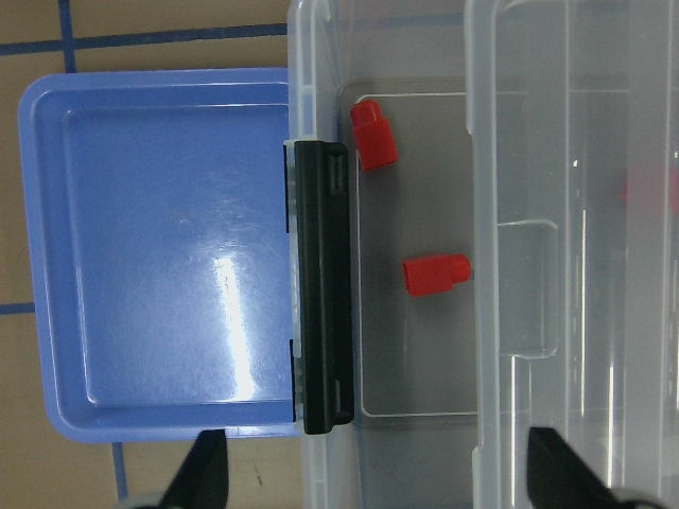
Who's closer to the camera, the spot at x=554, y=432 or the spot at x=319, y=251?
1: the spot at x=319, y=251
2: the spot at x=554, y=432
Answer:
2
what is distance between the spot at x=319, y=251 and the spot at x=410, y=240
1: 0.188 m
2: 0.296 m
Answer:
1
Tell me the distance from the camera to the spot at x=7, y=98.
1: 1.407 m
2: 0.449 m
3: 0.795 m
4: 2.489 m
Answer:
2
Give me the range from the camera to the spot at x=410, y=240.
1: 0.869 m
2: 0.464 m
Answer:
2
How far into the scene is the spot at x=194, y=240, counting from the camera?
1: 1.001 m
2: 0.212 m
3: 0.461 m
4: 2.172 m
Answer:
3
depth from camera for the spot at x=259, y=232
1: 0.462 m
2: 0.314 m
Answer:
1
Camera-to-spot at x=268, y=163 range?
1: 0.456 m
2: 0.664 m
Answer:
1
